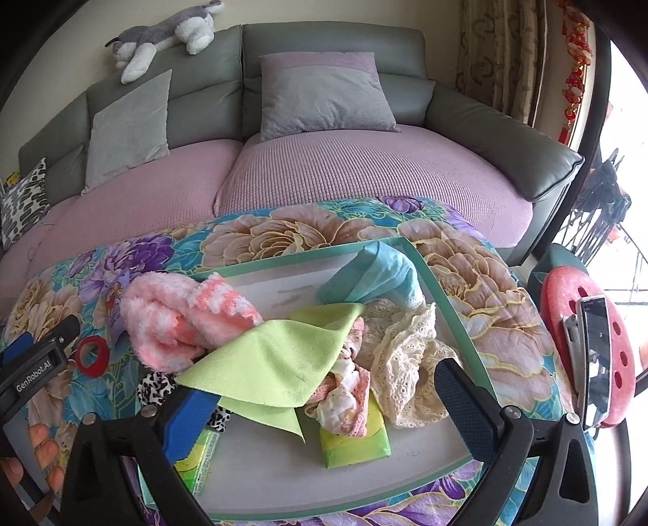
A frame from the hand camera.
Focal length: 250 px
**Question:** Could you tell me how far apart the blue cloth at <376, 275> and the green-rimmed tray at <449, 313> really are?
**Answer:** About 8.8 cm apart.

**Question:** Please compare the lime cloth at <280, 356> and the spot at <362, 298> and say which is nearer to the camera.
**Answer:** The lime cloth at <280, 356> sits closer.

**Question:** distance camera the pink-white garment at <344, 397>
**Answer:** The depth is 14.3 cm.

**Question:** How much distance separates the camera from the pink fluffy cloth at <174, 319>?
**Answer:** Estimated at 15.1 cm.

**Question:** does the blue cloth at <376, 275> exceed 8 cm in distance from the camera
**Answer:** yes

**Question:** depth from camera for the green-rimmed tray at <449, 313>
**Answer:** Approximately 21.1 cm.

